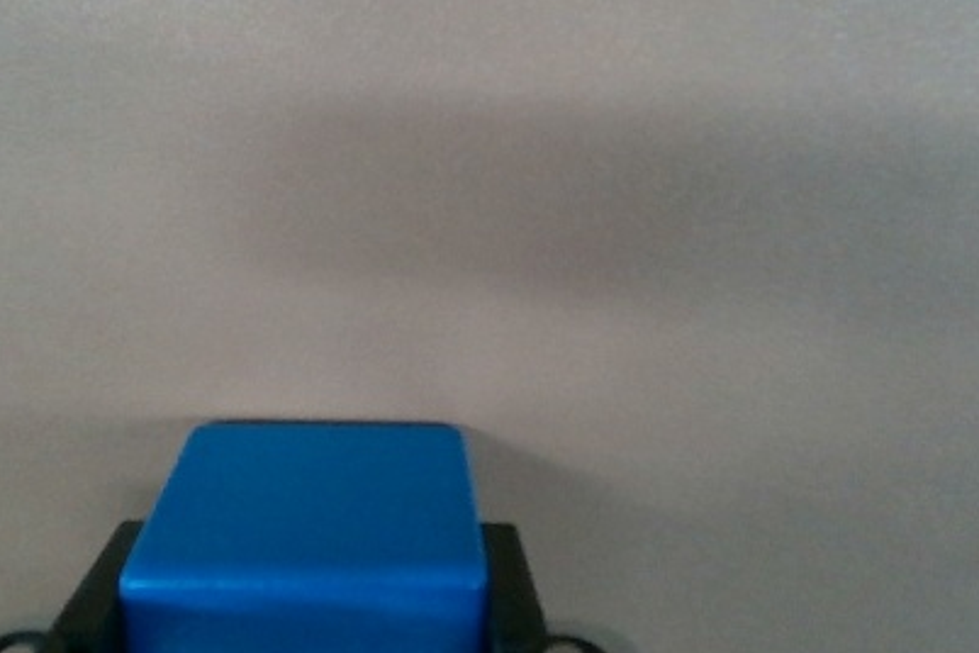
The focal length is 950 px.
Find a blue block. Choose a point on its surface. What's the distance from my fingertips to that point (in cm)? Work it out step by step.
Where the fingertips would meet: at (324, 576), depth ≈ 16.4 cm
Blue block: at (308, 571), depth ≈ 12.9 cm
Forward = object depth - fingertip depth = 12.9 - 16.4 = -3.5 cm
Right of the fingertips ≈ 0.0 cm
Down from the fingertips ≈ -1.3 cm
Straight-line distance = √(forward² + right² + down²) = √((-3.5)² + 0.0² + (-1.3)²) = 3.7 cm
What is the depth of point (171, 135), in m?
0.159
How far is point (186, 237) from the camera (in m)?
0.163
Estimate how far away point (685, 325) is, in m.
0.164
